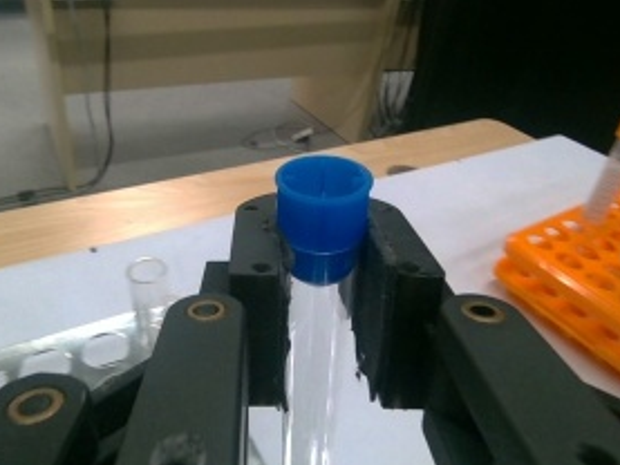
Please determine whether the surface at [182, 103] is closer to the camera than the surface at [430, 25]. No
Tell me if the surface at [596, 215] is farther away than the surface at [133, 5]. No
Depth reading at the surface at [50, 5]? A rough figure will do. ~1.2 meters
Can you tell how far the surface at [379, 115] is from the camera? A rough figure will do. ~2.0 meters
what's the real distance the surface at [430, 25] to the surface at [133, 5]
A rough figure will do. ~0.9 meters
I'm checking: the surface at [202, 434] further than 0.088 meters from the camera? No
